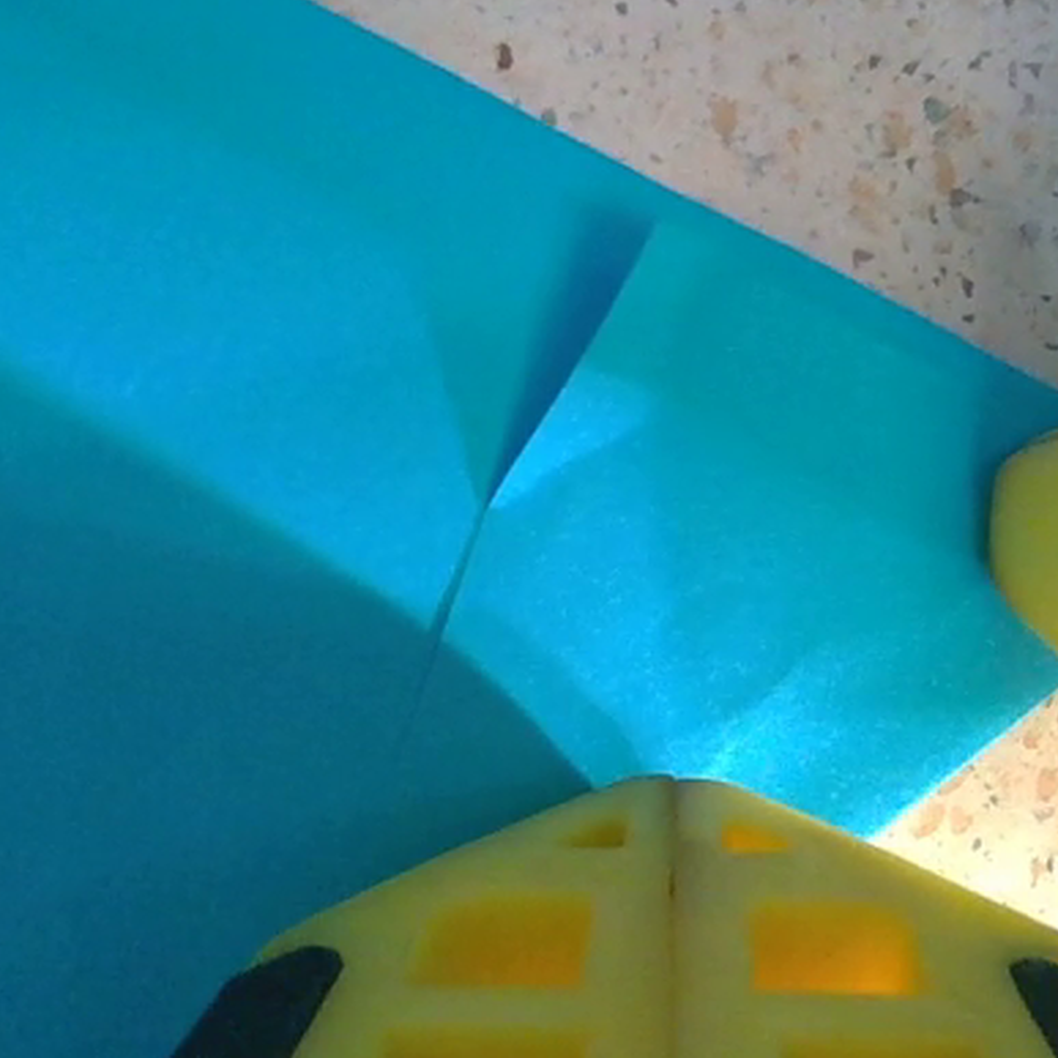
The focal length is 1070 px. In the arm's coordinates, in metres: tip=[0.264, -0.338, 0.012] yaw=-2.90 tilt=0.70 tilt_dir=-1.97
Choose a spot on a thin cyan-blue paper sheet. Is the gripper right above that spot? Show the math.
Thin cyan-blue paper sheet: pixel (192, 304)
Going straight down, the gripper lands at: (661, 838)
Offset right in the image ≈ -0.040 m
Offset up in the image ≈ 0.044 m
Image right, in the arm's axes = (cos(yaw), sin(yaw)) = (cos(-2.90), sin(-2.90)) = (-0.971, -0.239)
Image up, in the arm's axes = (-sin(yaw), cos(yaw)) = (0.239, -0.971)
Move = offset right * image right + offset up * image up = -0.040 * (-0.971, -0.239) + 0.044 * (0.239, -0.971) = (0.049, -0.033) m
Target = tip + move = (0.264, -0.338) + (0.049, -0.033) = (0.313, -0.371) m
Distance to move = sqrt(0.049^2 + (-0.033)^2) = 0.059 m
Lined up (within 0.02 m)? 0.059 >= 0.02, so no
